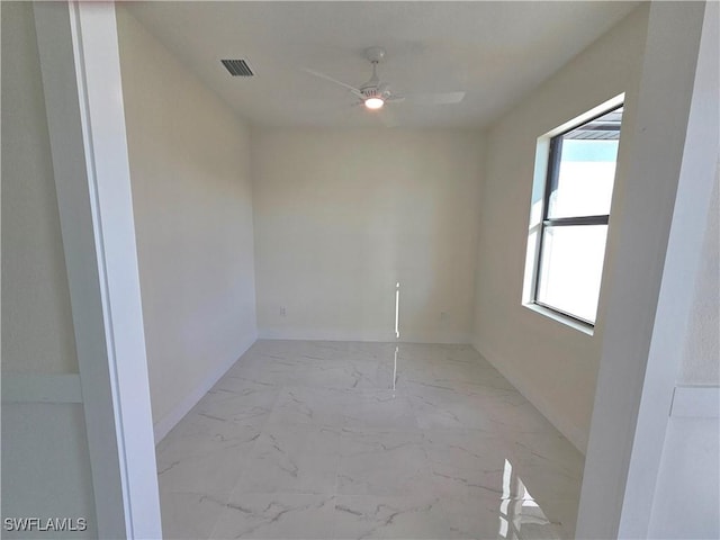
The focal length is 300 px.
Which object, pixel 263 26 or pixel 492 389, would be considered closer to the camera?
pixel 263 26

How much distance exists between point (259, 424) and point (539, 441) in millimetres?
2059

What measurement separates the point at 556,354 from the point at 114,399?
8.83 feet

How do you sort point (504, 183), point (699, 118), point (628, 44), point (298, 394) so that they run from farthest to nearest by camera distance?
point (504, 183) → point (298, 394) → point (628, 44) → point (699, 118)

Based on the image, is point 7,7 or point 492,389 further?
point 492,389

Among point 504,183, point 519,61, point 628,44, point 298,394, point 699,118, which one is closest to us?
point 699,118

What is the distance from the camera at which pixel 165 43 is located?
2.05 m

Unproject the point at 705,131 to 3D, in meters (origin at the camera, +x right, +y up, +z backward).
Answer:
(0.77, 0.31, -0.65)

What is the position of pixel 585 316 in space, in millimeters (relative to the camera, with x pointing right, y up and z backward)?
(1671, -346, -2188)

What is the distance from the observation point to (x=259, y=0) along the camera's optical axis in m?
1.65

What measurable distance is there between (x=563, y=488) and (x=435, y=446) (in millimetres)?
737

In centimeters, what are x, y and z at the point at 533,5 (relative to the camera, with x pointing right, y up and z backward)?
(98, 149, -166)

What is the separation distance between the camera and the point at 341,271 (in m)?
4.02

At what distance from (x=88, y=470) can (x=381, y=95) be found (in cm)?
248

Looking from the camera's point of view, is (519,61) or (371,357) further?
(371,357)

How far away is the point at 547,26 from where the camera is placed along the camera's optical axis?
1.82 meters

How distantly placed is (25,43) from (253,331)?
3.60m

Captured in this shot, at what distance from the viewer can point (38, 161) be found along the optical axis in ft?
2.37

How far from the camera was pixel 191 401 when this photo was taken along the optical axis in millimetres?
2461

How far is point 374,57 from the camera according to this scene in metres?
2.12

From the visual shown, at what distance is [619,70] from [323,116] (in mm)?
2558

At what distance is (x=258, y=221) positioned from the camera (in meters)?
3.93

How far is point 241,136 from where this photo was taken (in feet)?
11.4
